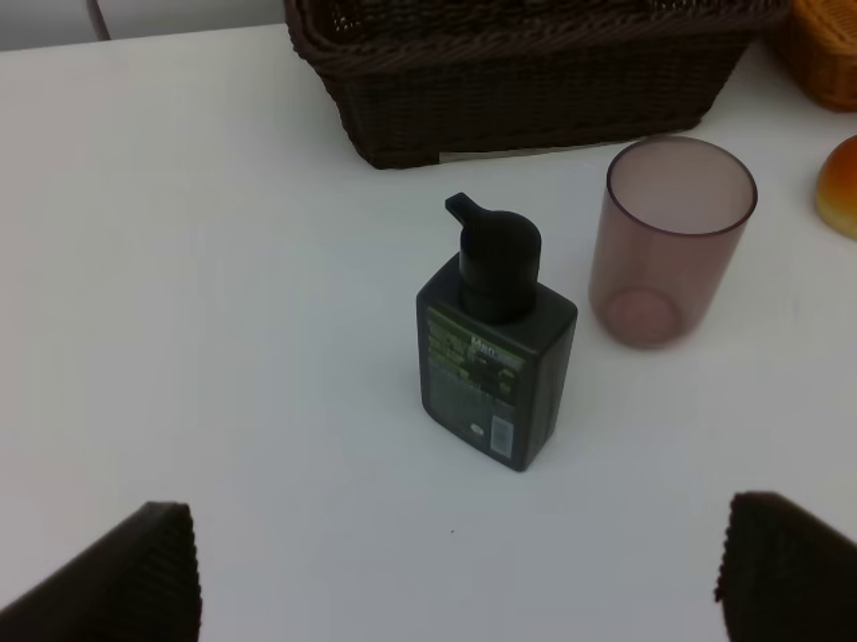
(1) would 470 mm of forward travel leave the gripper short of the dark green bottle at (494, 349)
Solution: No
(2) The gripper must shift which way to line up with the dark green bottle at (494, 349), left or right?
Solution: Right
